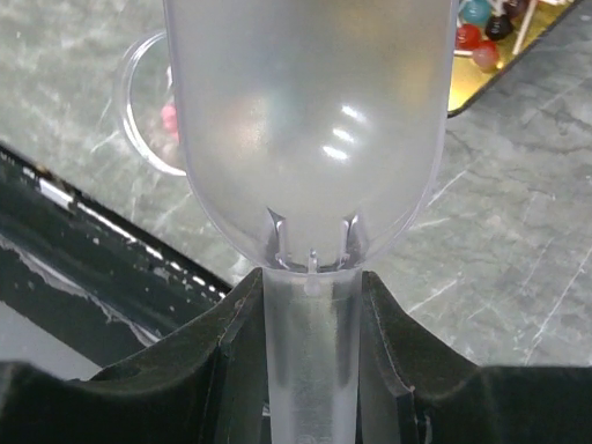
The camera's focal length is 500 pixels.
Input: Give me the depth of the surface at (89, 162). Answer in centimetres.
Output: 37.9
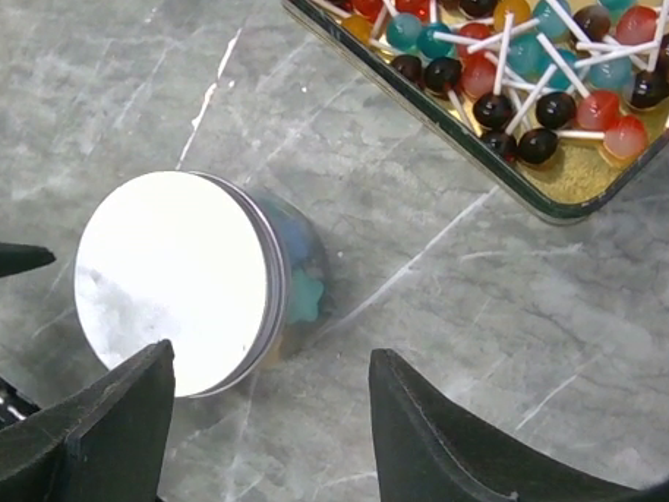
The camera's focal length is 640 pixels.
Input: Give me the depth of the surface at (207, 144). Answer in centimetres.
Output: 29.9
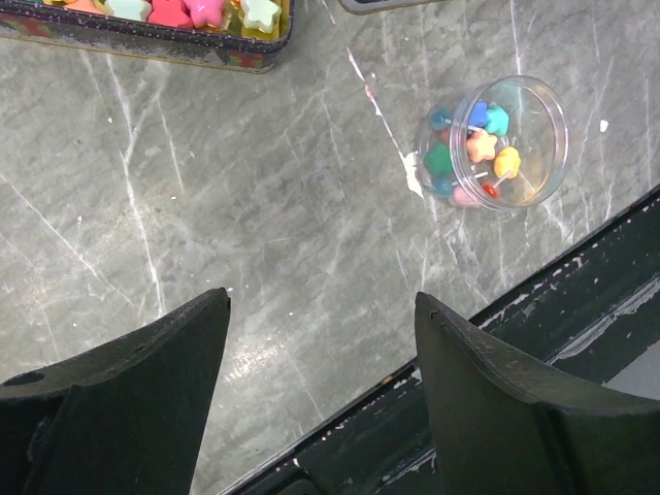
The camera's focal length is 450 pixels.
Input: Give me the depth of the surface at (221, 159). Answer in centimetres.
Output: 28.6
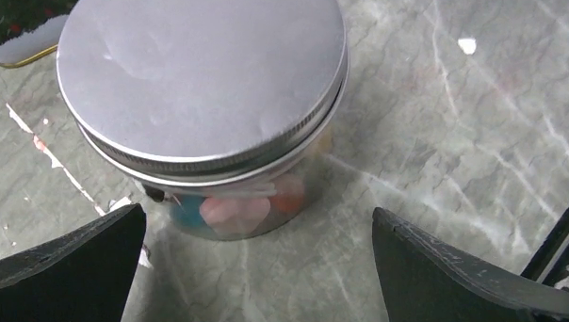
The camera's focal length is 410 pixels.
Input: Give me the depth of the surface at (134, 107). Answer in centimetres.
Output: 10.3
